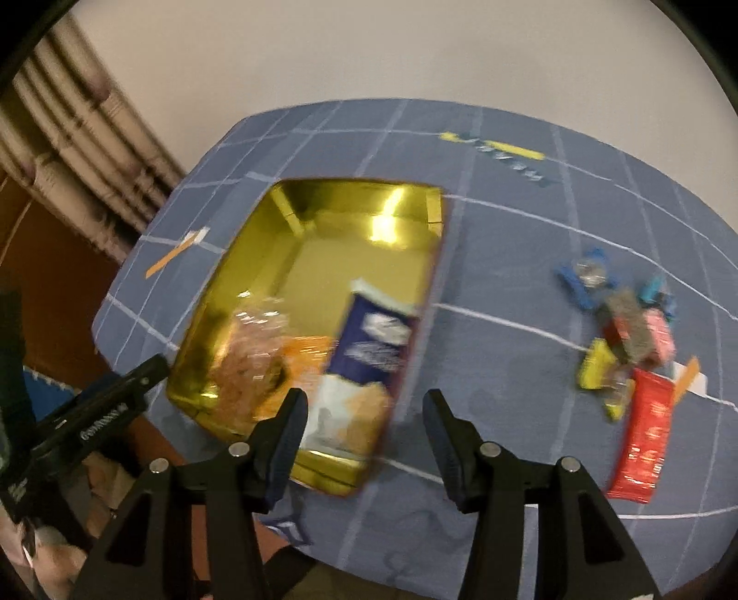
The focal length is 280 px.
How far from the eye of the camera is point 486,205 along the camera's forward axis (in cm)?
25.1

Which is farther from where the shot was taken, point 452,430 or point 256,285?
point 256,285

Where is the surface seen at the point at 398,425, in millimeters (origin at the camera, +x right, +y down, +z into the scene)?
(25, 75, 190)

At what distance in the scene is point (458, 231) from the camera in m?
0.245

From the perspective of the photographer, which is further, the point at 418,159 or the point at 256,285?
the point at 418,159

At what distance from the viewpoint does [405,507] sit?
16.3 cm

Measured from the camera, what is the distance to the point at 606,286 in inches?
7.32

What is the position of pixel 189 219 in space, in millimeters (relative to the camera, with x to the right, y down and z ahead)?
(-274, -157, 365)

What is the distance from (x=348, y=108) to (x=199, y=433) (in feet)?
1.720

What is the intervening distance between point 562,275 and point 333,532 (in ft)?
0.901

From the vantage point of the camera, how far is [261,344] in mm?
194

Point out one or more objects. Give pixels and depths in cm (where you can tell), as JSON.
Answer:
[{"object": "loose snacks", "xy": [632, 342]}, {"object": "gold tin", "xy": [229, 296], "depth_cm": 24.4}, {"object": "cracker packet", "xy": [370, 363], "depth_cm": 18.5}]

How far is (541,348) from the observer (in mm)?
186

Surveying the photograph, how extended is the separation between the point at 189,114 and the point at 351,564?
0.982 m

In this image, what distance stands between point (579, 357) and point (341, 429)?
0.614 ft

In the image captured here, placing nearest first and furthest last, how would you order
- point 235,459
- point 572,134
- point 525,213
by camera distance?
point 235,459 < point 525,213 < point 572,134

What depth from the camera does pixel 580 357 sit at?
0.174 metres

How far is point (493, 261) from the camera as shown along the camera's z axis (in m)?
0.225
